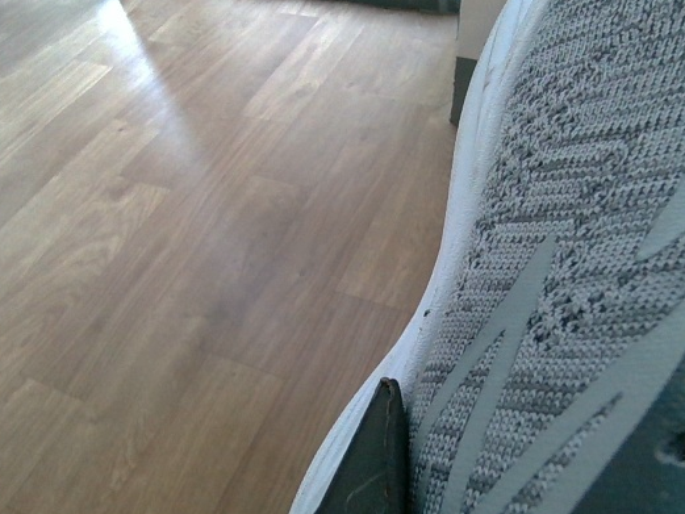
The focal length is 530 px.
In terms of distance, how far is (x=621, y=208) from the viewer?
0.075m

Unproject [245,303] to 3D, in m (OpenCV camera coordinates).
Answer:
(-0.123, 0.059, 0.669)

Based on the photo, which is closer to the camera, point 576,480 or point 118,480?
point 576,480

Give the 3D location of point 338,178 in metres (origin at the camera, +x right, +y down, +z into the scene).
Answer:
(-0.006, -0.119, 0.802)

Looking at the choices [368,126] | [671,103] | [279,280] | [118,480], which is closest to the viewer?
[671,103]

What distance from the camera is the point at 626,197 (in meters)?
0.075

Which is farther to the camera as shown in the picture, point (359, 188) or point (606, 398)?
point (359, 188)

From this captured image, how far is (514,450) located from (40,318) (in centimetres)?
75.9

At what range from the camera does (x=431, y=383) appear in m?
0.086

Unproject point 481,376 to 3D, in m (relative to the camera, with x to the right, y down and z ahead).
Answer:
(0.021, 0.018, 0.076)

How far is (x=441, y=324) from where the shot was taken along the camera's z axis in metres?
0.095

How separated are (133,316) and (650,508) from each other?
0.698m

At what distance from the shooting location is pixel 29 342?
2.201 feet

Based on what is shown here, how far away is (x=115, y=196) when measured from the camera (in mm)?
838

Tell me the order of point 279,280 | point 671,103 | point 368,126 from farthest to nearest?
point 368,126
point 279,280
point 671,103

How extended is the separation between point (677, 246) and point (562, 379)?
0.072 feet

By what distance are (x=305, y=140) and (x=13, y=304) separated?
1.601 ft

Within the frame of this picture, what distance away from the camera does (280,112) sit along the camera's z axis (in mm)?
927

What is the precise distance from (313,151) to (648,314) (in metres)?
0.812

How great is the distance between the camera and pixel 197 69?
1046 millimetres

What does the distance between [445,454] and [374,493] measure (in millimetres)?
12

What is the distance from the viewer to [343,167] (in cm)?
81.6

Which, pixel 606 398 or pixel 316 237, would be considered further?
pixel 316 237
